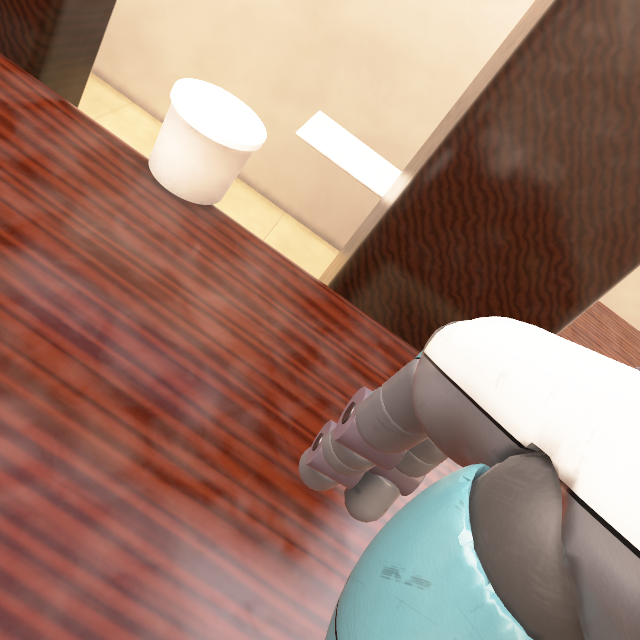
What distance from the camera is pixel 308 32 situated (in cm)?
204.6

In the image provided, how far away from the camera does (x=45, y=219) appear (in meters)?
0.507

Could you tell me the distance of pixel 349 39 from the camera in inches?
79.75

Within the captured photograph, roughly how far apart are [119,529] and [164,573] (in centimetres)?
3.8

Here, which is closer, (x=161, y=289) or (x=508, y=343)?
(x=508, y=343)

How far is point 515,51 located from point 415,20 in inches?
58.29

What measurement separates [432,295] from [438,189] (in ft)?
0.472

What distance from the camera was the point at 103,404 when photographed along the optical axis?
419 millimetres

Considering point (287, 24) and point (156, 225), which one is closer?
point (156, 225)

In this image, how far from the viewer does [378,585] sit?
0.323 ft

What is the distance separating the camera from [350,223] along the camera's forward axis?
237.2cm

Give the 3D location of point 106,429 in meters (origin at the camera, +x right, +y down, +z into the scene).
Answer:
(-0.144, 0.074, 0.407)

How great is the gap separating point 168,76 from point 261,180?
1.660ft

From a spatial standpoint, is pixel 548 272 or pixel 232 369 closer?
pixel 232 369

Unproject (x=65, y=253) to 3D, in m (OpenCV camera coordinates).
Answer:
(-0.208, -0.054, 0.494)

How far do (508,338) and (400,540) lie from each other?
0.166 ft

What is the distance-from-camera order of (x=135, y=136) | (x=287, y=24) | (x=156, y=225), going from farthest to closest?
1. (x=135, y=136)
2. (x=287, y=24)
3. (x=156, y=225)

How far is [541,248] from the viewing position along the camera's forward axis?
0.722m

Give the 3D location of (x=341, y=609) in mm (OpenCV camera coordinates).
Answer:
(4, 51, 106)

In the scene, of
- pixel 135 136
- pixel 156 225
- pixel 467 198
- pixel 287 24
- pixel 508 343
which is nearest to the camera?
pixel 508 343

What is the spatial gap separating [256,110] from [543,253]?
5.689ft

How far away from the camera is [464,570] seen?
89mm

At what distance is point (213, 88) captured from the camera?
0.645 metres
